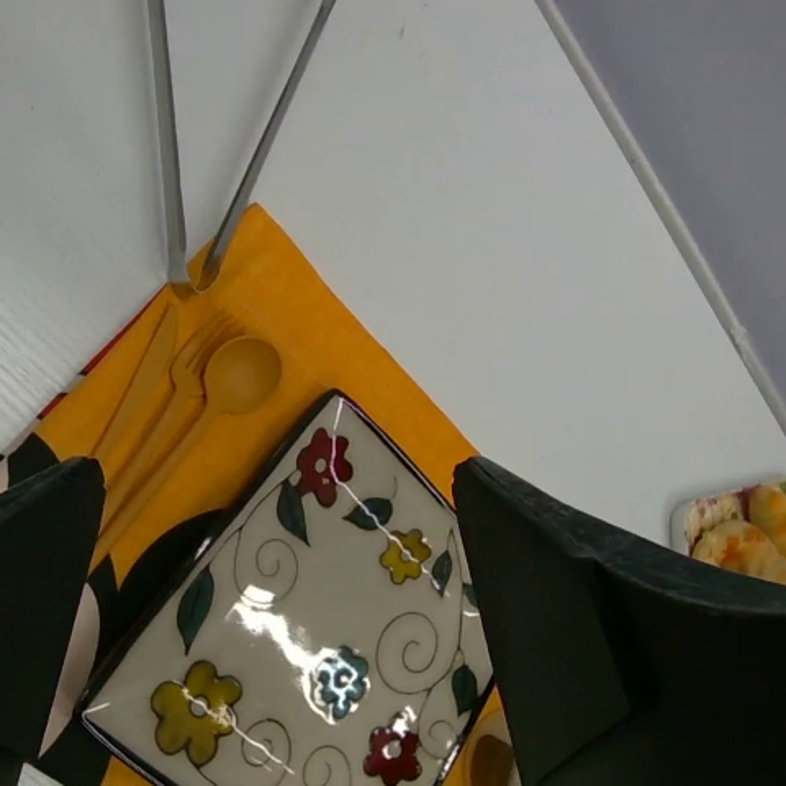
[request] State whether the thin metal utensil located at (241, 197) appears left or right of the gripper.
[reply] left
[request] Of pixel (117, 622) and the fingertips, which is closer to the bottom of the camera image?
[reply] pixel (117, 622)
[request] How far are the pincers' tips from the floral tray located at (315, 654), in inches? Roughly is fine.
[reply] about 9 inches
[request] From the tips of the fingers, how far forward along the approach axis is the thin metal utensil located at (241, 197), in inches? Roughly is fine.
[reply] about 9 inches
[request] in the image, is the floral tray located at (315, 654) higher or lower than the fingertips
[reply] lower
